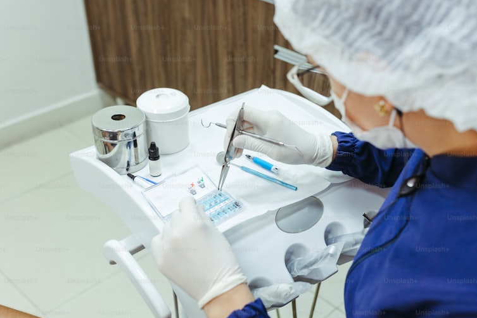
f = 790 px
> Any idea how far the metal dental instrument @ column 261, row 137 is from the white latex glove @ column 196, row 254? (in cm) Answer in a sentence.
As the crow flies, the metal dental instrument @ column 261, row 137 to the white latex glove @ column 196, row 254 is 26.1 centimeters.
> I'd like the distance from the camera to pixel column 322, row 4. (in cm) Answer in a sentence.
The distance from the camera to pixel column 322, row 4 comes out to 101.9 centimeters.
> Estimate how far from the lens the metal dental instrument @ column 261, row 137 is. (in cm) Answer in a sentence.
The distance from the camera to the metal dental instrument @ column 261, row 137 is 136.9 centimeters.
